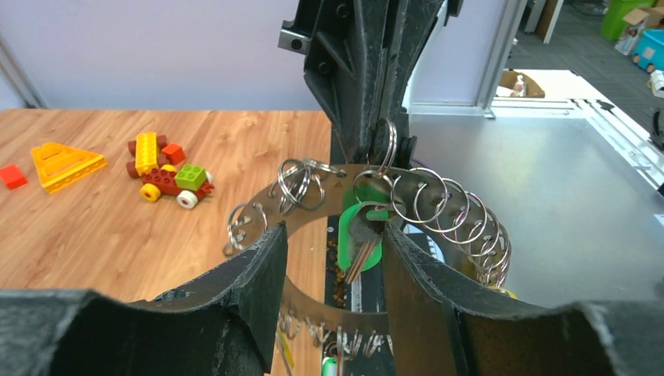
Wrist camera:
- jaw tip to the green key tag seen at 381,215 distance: 2.3 cm
